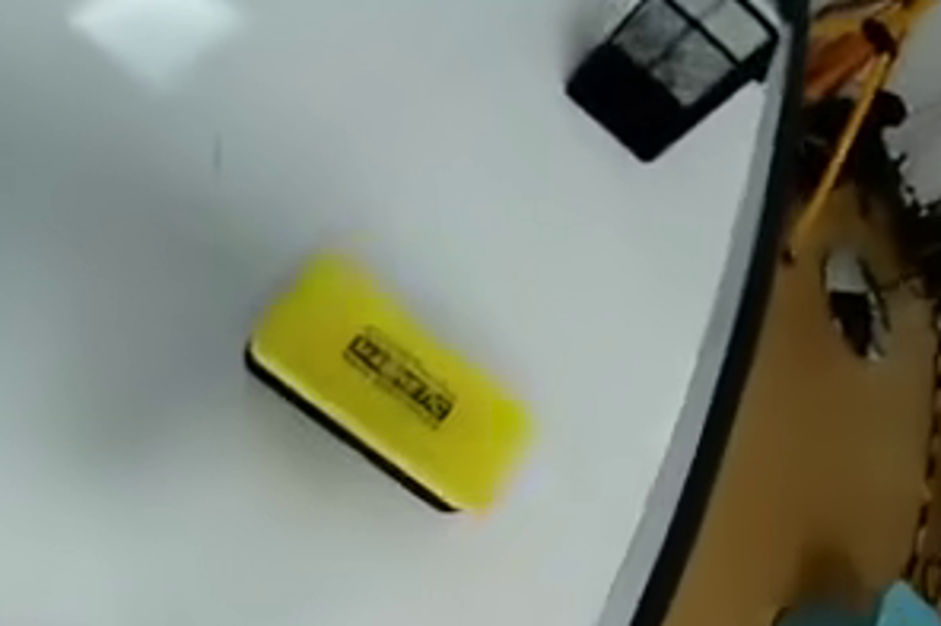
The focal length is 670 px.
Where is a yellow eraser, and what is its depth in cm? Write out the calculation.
Location: (338, 347)
Opposite edges: (278, 298), (509, 472)
Size in pixels = sqrt((509 - 278)^2 + (472 - 298)^2) = 289 px
Actual size ≈ 11.0 cm
Distance = focal length * actual size / size in pixels = 670 * 11.0 / 289 = 25.5 cm
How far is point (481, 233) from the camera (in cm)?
31.7
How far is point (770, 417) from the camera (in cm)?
145.5
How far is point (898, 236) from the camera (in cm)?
200.3
